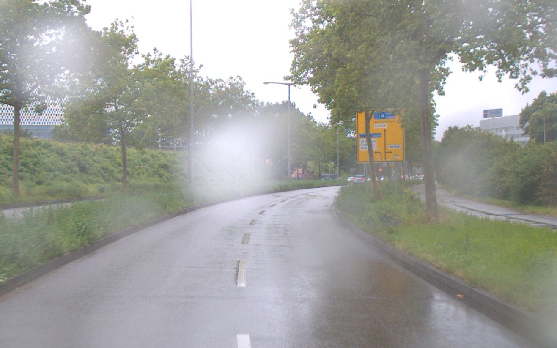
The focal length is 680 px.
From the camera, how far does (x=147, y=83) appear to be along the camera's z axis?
46.1m

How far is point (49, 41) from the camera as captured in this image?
113 feet

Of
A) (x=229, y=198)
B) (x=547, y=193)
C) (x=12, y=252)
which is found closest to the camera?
(x=12, y=252)

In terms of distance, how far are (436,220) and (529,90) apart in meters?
6.30

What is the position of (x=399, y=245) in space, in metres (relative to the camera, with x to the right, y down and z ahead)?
(2.47, 1.40, 14.15)

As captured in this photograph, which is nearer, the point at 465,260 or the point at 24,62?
the point at 465,260

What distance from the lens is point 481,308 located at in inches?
331

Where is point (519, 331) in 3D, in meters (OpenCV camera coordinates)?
(2.45, 1.53, 7.05)

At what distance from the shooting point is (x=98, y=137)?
5412cm

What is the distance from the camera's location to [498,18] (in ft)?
56.2

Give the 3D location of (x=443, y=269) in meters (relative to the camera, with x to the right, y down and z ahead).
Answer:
(2.53, 1.40, 10.60)

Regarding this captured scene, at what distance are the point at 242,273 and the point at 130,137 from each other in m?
43.0

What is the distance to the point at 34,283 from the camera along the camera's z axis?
9.32 meters

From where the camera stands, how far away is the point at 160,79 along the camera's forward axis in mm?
48018

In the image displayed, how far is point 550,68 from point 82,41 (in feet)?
82.9

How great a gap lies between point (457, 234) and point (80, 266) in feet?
25.1

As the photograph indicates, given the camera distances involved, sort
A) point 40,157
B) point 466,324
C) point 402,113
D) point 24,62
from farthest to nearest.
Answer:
point 40,157
point 402,113
point 24,62
point 466,324

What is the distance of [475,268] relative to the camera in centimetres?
960

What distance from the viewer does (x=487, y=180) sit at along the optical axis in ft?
128

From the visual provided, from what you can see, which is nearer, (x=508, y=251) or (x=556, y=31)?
(x=508, y=251)

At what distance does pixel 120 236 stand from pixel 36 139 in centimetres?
6339

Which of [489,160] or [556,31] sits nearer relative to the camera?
[556,31]

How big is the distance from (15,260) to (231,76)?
2786 inches
